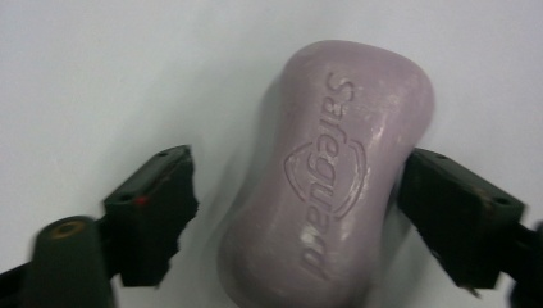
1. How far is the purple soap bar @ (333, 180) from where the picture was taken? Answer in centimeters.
7.4 centimeters
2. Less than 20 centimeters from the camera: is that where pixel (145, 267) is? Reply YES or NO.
YES
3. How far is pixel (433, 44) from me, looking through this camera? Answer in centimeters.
11.4 centimeters
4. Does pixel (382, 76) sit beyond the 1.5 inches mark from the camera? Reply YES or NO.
YES
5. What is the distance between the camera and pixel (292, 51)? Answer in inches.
4.8 inches
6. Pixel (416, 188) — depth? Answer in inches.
3.3 inches
